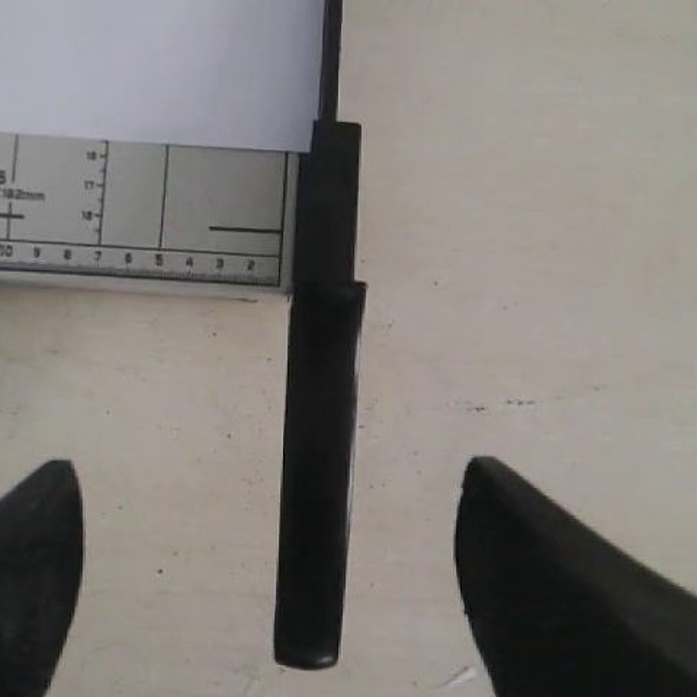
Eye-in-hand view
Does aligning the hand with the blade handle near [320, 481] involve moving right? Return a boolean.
True
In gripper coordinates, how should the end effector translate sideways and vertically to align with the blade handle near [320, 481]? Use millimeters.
13 right; 29 down
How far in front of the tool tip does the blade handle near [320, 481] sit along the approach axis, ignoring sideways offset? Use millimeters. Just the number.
52
